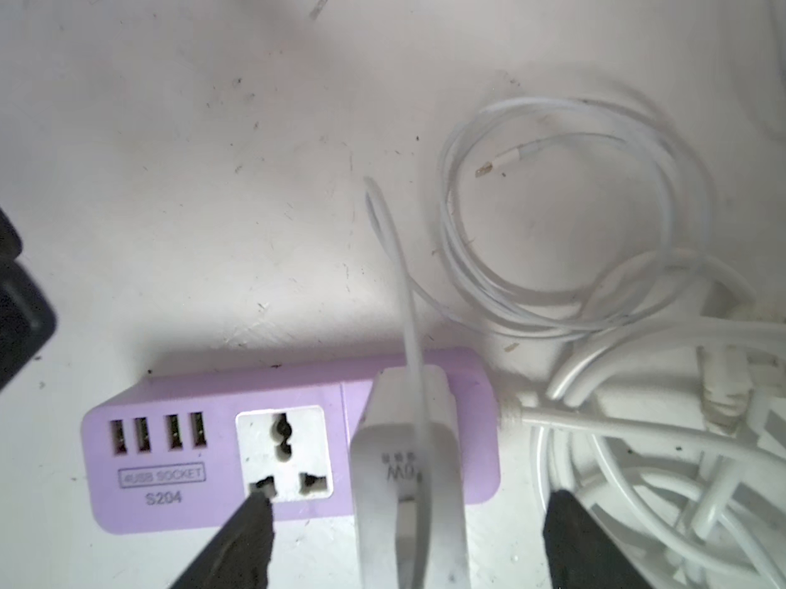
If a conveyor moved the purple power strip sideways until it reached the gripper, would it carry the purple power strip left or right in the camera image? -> Right.
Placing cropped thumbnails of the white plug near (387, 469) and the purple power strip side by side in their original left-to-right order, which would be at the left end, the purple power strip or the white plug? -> The purple power strip.
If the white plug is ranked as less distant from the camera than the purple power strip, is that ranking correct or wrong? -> Correct.
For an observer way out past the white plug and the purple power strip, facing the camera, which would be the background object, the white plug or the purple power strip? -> The white plug.
